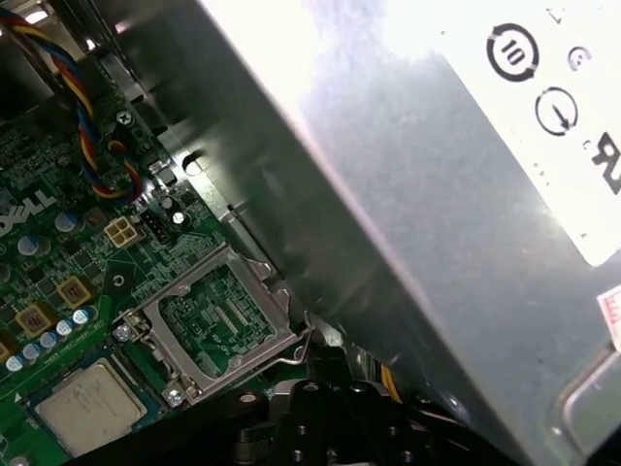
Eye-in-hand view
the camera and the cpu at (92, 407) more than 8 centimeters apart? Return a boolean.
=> True
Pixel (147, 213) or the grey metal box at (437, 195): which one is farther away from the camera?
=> Pixel (147, 213)
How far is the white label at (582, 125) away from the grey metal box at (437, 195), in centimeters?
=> ~2.0 centimeters
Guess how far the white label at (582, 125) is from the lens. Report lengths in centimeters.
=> ~4.4 centimeters
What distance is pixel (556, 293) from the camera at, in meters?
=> ~0.042 meters
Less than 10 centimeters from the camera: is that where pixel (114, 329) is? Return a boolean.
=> False
